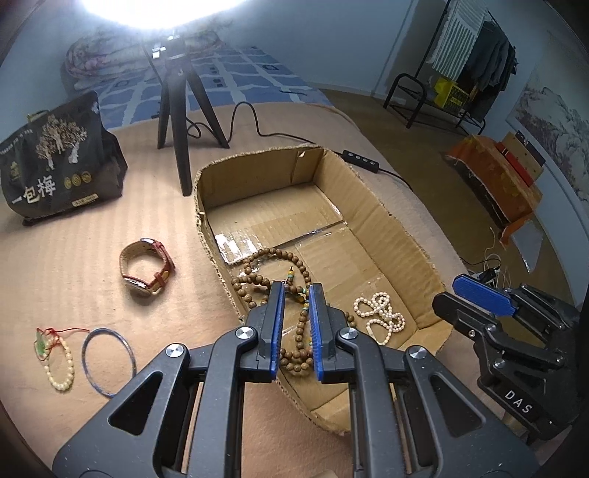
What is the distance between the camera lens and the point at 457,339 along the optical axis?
0.220m

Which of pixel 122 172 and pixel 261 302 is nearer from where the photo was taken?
pixel 261 302

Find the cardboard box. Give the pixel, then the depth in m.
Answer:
[401, 235], 0.222 m

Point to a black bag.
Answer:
(59,162)

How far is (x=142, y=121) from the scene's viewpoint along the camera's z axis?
37.2cm

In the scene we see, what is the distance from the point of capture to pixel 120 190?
240 mm

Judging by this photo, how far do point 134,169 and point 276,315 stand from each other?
1.082ft

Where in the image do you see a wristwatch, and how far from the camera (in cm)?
(147,272), 19.9 cm

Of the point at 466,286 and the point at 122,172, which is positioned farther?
the point at 122,172

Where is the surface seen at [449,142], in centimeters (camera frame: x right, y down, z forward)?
(142.2, -83.1, 160.5)

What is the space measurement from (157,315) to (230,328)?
7.4cm

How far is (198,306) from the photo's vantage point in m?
0.194

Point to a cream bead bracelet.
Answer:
[61,364]

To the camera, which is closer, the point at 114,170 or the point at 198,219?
the point at 198,219

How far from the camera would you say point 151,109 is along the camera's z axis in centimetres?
40.9

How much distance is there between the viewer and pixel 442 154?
135.2 centimetres

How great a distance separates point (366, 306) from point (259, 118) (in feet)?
1.272

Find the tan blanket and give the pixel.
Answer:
(74, 250)

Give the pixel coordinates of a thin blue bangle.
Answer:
(109, 362)

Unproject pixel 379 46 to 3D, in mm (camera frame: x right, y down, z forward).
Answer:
(703, -1536, 1303)

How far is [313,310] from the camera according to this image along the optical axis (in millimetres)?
96

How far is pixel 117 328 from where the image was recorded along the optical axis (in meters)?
0.156

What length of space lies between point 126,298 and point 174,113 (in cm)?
21.4
